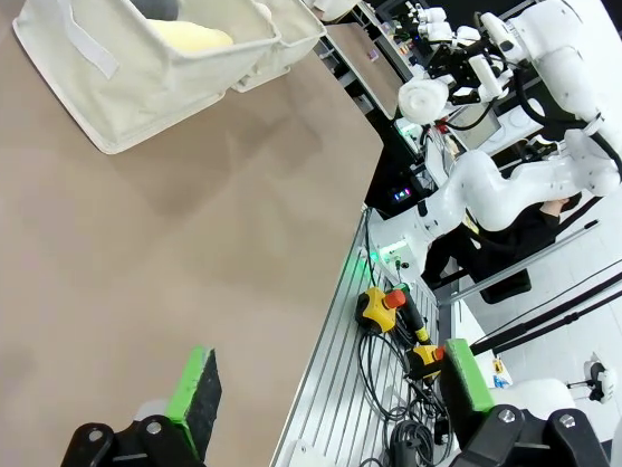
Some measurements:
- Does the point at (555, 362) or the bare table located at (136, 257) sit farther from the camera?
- The point at (555, 362).
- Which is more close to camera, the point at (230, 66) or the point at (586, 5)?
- The point at (230, 66).
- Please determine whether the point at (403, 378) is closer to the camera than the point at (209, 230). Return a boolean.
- False
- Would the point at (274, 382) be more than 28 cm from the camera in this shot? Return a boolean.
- True
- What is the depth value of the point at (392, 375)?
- About 87.0 cm.
